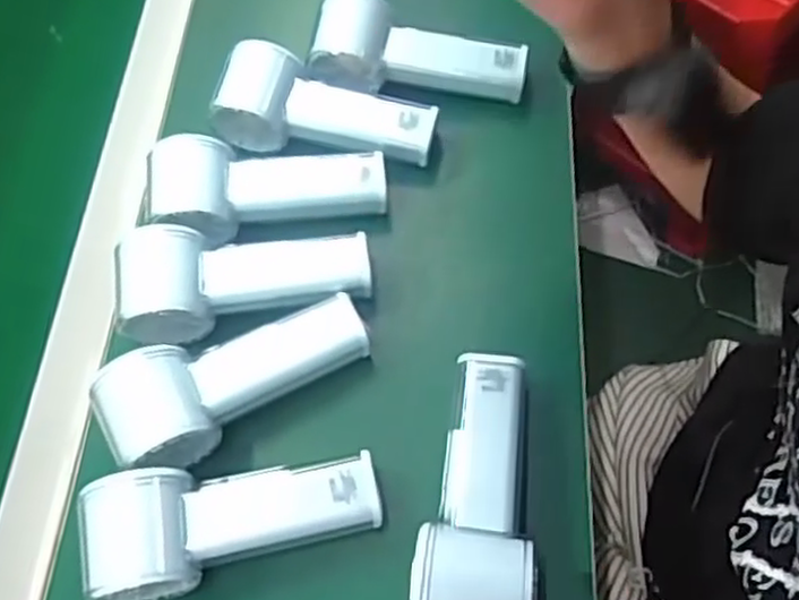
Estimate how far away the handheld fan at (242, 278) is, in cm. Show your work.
Edge pixels: (115, 284), (371, 284)
True span ≈ 15.9 cm
Apparent span = 371 − 115 = 256 px
Focal length ≈ 800 px
Depth = focal length × true span ÷ apparent span = 800 × 15.9 ÷ 256 = 49.7 cm
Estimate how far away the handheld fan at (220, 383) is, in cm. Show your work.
Edge pixels: (98, 425), (369, 350)
True span ≈ 16.4 cm
Apparent span = √((369 − 98)² + (425 − 350)²) = 281 px
Depth = focal length × true span ÷ apparent span = 800 × 16.4 ÷ 281 = 46.7 cm
